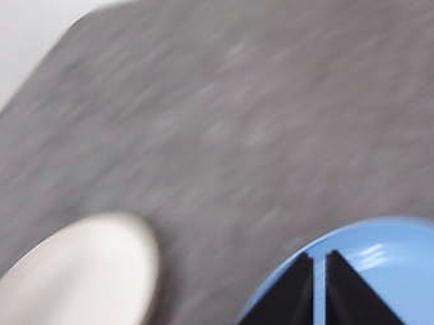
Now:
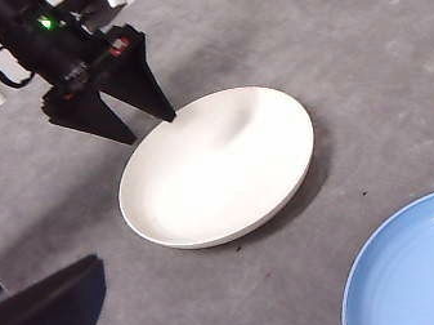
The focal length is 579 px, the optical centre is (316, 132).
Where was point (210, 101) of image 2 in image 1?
[37, 255]
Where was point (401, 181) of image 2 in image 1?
[256, 261]
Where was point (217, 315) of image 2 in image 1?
out of view
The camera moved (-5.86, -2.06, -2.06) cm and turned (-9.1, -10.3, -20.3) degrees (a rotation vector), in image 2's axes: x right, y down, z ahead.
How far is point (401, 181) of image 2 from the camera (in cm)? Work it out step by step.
Match in image 1: (256, 261)
Lens distortion: small
With the camera's turn undone = (256, 261) rotated by (9.1, 10.3, 20.3) degrees = (335, 158)
Disparity in x = 335 - 401 = -66 px
Pixels from centre = 335 - 316 = 19 px
Depth = (focal length × move right - pixels from centre × move ahead) / disparity = (579 × (-5.86) - 19 × (-2.06)) / (-66) = (-3392.94 - (-39.14)) / (-66) = -3353.8 / (-66) = 50.8 cm
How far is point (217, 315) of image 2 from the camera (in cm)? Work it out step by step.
Match in image 1: out of view, so can't triangulate
Depth ≈ 47.3 cm
